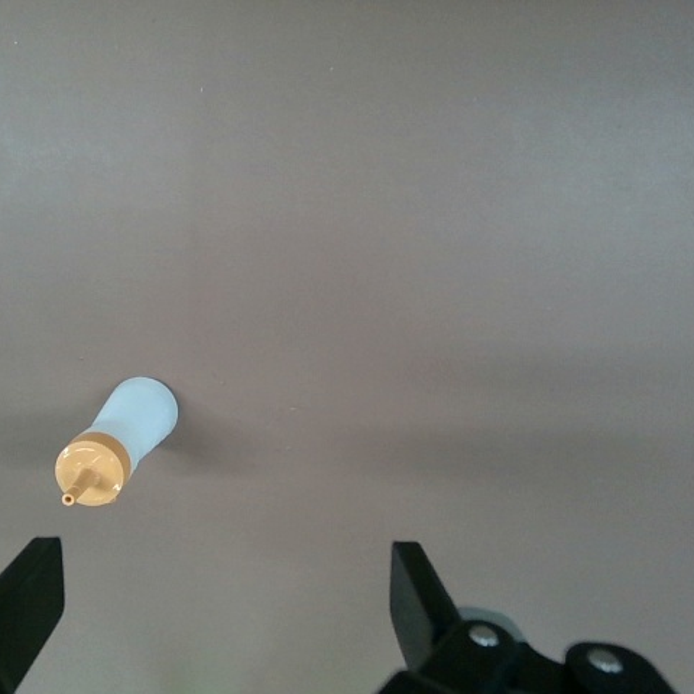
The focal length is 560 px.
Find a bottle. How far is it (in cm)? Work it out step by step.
Pixel: (138, 415)
Opposite edges: (91, 425), (137, 464)
Size in the image = √((137 − 91)² + (464 − 425)²) = 60 px
Physical size ≈ 4.8 cm
Depth = focal length × physical size / size in the image = 560 × 4.8 / 60 = 44.8 cm
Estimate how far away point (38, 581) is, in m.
0.134
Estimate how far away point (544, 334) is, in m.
0.537
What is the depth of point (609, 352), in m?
0.538
